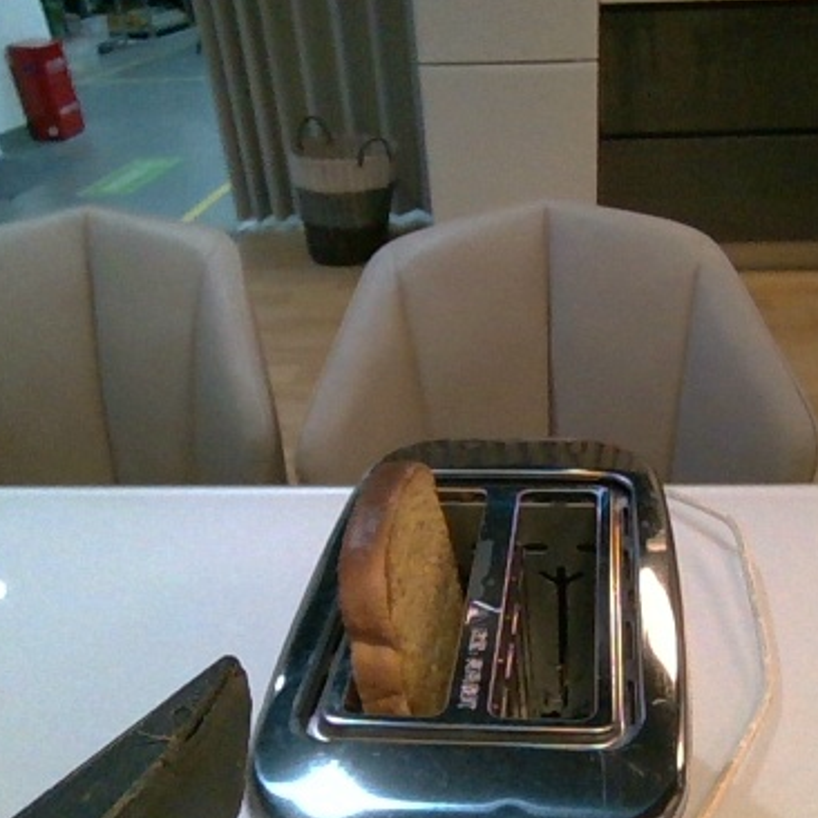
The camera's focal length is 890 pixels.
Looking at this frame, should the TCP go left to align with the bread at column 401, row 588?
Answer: Yep
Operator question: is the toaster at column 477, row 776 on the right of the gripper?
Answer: Nope
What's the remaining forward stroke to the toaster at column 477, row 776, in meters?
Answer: Around 0.122 meters to go.
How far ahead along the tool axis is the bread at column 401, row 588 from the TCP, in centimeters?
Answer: Close to 19.1 centimeters.
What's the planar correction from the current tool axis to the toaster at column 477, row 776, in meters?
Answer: Move 0.029 meters left and 0.147 meters down.
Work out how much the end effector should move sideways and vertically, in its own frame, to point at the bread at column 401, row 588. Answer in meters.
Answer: Shift 0.060 meters left and 0.125 meters down.
